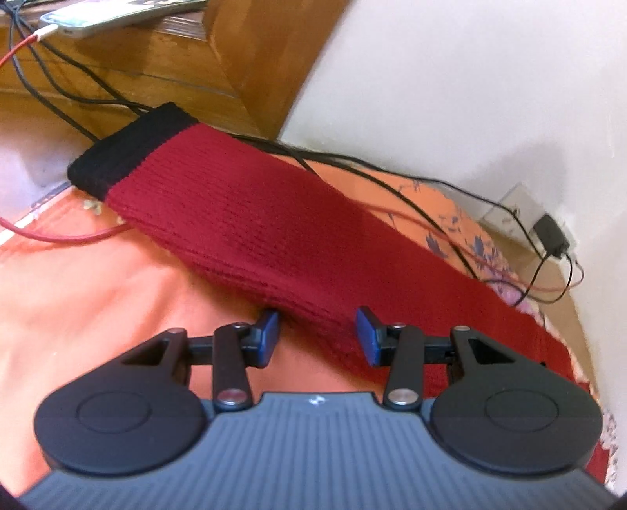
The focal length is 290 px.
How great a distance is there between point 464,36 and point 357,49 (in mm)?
107

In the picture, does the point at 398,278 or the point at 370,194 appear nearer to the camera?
the point at 398,278

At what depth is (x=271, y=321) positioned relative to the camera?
0.395 feet

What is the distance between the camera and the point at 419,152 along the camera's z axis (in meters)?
0.313

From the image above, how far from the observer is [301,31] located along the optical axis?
18.6cm

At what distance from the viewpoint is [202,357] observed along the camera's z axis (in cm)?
9.3

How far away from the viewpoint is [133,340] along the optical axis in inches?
4.78

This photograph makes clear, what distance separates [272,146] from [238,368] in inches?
8.53

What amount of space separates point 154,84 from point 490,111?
0.346m

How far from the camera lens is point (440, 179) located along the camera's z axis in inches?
13.54

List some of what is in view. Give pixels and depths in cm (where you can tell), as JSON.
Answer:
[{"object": "black cuff", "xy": [125, 149], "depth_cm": 15.8}, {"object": "phone", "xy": [90, 19]}, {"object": "wooden furniture", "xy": [164, 63], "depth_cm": 18.7}, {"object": "red cable", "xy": [70, 239]}]

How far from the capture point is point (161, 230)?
149mm

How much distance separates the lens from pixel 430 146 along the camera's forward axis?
306 millimetres

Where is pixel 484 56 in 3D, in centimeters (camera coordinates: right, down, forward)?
(16.5, -18.7, 21.1)

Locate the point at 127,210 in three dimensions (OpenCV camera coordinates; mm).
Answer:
(-114, -20, 147)

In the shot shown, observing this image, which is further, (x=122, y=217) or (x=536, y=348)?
(x=536, y=348)

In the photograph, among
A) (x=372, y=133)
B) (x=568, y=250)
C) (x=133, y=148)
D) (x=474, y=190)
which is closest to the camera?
(x=133, y=148)

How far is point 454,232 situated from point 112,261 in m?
0.322
